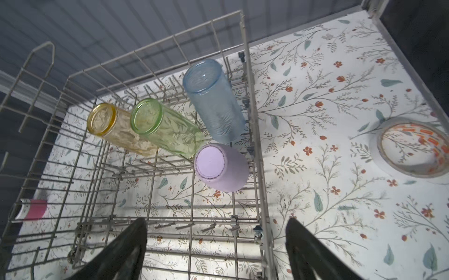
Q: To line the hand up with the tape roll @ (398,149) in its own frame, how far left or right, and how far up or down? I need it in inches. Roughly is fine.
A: Move 13 in right and 2 in down.
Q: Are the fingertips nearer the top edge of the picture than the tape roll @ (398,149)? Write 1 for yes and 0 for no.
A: 0.
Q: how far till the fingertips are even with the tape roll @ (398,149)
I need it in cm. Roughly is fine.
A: 17 cm more.
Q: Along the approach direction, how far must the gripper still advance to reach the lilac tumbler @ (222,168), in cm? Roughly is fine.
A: The lilac tumbler @ (222,168): 11 cm.
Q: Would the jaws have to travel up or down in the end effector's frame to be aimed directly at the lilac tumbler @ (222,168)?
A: Go down.
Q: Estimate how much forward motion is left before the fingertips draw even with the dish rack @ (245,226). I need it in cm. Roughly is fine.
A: Something like 14 cm.
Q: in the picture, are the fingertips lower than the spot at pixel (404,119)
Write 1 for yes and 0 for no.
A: 1.
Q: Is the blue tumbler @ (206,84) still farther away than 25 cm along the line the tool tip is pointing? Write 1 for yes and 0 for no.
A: 0
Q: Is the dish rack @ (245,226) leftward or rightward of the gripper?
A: Hmm, right.
